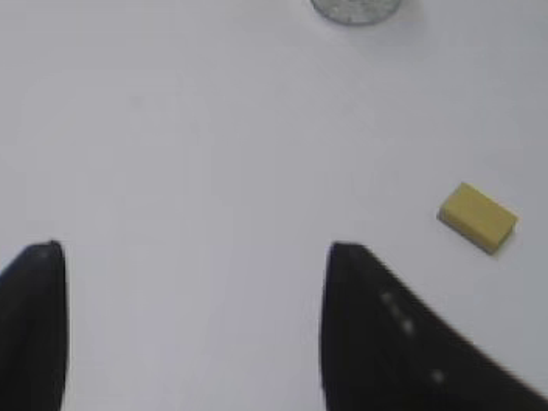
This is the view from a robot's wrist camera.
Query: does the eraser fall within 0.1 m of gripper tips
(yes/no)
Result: no
